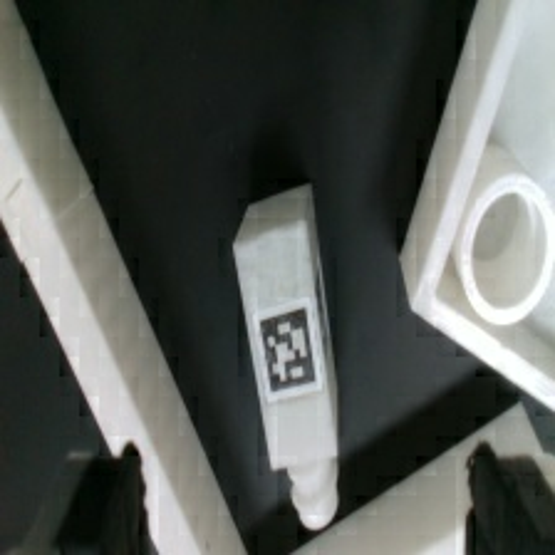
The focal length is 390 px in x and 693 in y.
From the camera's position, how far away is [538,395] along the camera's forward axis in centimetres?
15.1

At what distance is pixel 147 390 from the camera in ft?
0.622

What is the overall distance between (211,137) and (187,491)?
9.9 centimetres

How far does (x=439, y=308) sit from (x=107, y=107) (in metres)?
0.153

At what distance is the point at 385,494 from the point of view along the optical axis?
7.99 inches

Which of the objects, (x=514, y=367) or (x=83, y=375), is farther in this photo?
(x=83, y=375)

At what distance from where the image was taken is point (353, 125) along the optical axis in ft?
0.554

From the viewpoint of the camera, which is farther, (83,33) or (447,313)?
(83,33)

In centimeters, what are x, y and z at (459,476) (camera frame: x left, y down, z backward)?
(-8.3, 5.4, -18.3)

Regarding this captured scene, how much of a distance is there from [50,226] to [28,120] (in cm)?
2.8

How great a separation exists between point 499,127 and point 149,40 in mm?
149

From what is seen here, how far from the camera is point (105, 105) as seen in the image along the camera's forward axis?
18.2 cm

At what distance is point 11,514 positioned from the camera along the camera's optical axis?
0.804ft

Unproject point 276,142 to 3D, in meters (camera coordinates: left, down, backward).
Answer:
(0.002, -0.033, -0.175)

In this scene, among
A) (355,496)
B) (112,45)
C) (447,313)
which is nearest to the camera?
(447,313)

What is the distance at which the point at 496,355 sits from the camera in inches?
5.87

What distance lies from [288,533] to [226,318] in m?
0.079

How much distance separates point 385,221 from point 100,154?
0.442 feet

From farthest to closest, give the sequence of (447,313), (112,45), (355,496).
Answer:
(355,496) > (112,45) > (447,313)

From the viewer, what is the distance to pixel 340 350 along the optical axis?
0.191 m

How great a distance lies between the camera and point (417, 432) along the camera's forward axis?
0.194 metres

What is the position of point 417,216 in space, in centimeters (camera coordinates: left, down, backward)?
(-5.8, -1.3, -16.7)
